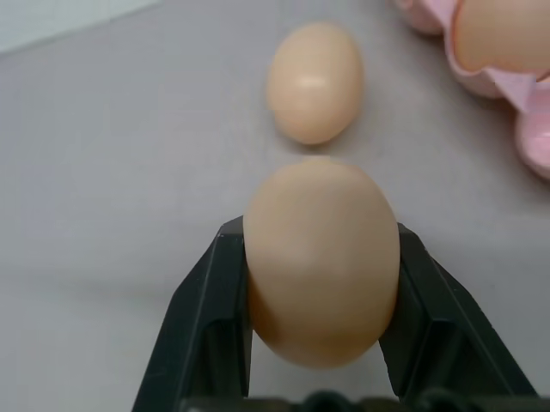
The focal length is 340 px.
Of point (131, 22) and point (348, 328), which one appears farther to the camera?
point (131, 22)

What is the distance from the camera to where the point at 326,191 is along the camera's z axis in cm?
7.0

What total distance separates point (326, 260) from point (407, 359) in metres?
0.025

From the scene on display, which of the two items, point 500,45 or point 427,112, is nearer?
point 500,45

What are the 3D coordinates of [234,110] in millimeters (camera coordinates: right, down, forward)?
(-18, -42, 147)

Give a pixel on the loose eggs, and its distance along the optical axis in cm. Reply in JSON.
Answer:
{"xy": [322, 258], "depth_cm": 6.5}

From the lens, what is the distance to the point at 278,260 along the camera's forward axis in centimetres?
6.7

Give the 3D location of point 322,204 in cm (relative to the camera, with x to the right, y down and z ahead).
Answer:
(1.0, -0.1, 6.8)

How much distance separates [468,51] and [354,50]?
0.042 meters

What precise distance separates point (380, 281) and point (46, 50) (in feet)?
0.653

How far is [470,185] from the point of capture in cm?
12.5

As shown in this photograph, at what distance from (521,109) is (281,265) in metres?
0.102

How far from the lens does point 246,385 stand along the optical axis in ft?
0.211

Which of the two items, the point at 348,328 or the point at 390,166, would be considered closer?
the point at 348,328

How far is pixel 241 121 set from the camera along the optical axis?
0.145 m

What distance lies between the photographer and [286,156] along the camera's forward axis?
5.35 inches

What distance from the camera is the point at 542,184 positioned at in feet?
0.402

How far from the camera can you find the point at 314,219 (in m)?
0.067
